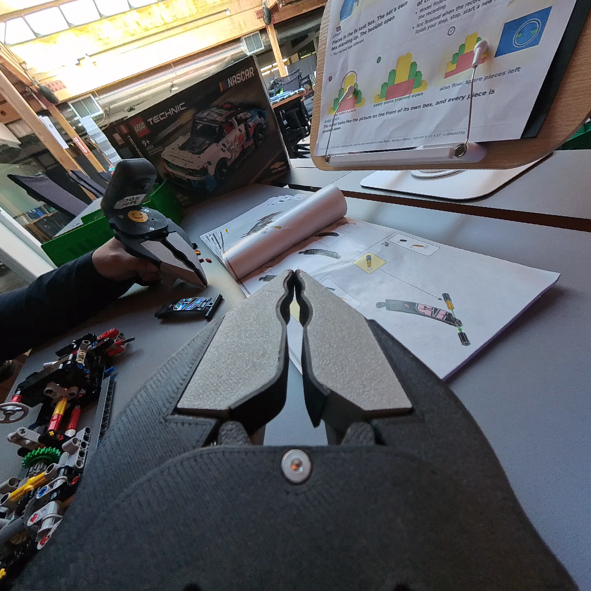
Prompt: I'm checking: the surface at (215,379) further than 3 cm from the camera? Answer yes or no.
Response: yes

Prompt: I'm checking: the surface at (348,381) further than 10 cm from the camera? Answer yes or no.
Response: no

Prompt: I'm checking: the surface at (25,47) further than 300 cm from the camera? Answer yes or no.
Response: yes

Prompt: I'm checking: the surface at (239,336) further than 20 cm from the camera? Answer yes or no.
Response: no

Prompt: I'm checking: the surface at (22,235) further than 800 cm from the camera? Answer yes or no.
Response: no

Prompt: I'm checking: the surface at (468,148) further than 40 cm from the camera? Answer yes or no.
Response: no

